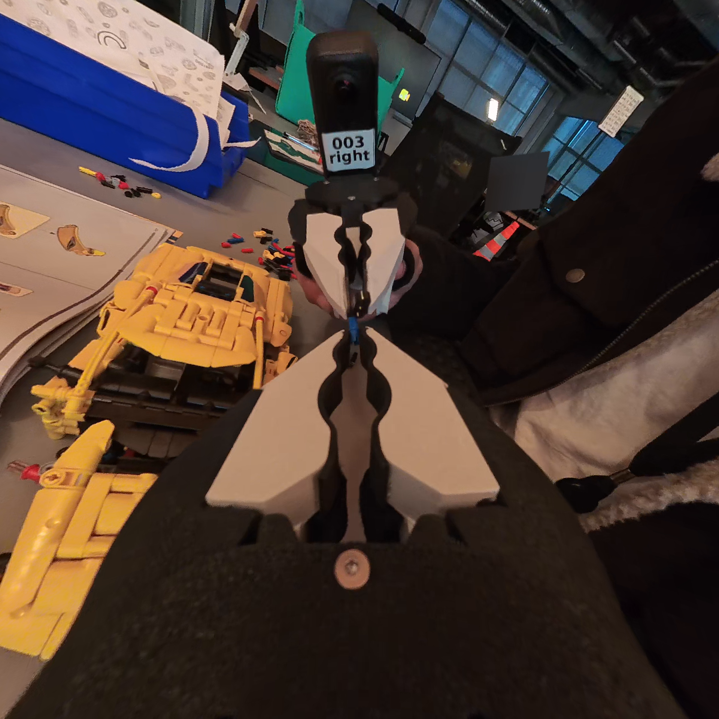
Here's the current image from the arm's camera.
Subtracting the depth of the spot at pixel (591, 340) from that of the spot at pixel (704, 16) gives 231 cm.
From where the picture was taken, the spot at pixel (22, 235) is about 25 cm away.
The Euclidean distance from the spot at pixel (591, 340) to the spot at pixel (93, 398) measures 38 cm.
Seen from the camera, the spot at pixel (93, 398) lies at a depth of 15 cm.
